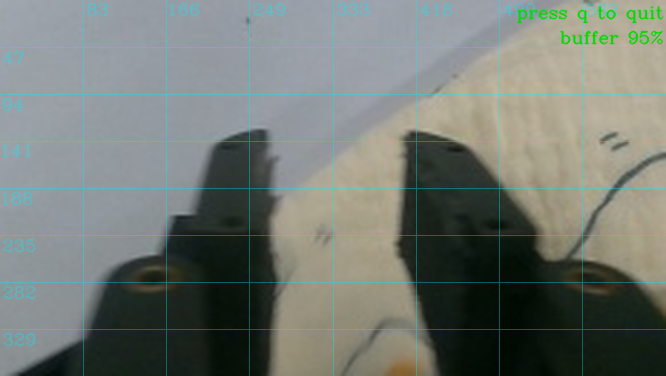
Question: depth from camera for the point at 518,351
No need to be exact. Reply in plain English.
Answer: I'd estimate 80 millimeters.

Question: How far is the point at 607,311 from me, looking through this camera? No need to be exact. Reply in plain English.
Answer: Close to 70 millimeters.

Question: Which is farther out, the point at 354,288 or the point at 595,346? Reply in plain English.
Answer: The point at 354,288, by depth.

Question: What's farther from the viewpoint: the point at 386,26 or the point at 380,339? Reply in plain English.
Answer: The farther one is the point at 386,26.

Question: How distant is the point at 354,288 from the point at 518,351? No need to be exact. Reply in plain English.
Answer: Somewhere around 57 millimeters.

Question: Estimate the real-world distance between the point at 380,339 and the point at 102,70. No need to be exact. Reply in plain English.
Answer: ~110 millimeters

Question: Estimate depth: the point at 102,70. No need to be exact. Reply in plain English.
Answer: The depth is 176 millimeters.

